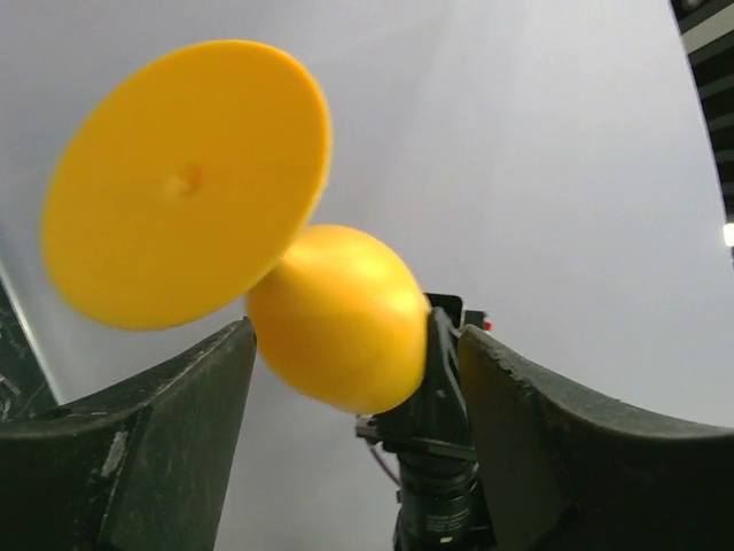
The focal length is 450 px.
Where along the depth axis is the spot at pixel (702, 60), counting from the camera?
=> 2195 millimetres
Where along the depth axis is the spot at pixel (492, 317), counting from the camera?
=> 609 millimetres
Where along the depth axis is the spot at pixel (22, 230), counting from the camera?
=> 651 millimetres
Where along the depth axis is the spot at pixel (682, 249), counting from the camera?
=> 577 millimetres
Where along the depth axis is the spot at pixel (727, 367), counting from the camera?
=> 598 millimetres
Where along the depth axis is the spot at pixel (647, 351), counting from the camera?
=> 600 millimetres
